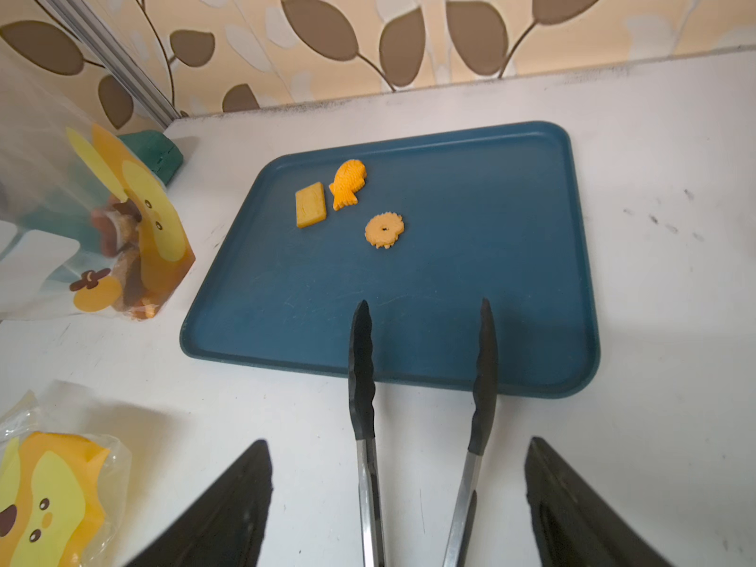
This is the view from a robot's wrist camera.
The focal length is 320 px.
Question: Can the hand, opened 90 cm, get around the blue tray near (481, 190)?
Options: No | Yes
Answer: Yes

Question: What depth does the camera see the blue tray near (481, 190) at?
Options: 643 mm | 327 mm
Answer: 327 mm

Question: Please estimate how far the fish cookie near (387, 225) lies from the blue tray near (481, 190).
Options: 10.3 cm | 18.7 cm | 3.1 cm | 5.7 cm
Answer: 10.3 cm

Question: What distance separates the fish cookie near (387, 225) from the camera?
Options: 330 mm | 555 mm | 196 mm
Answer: 330 mm

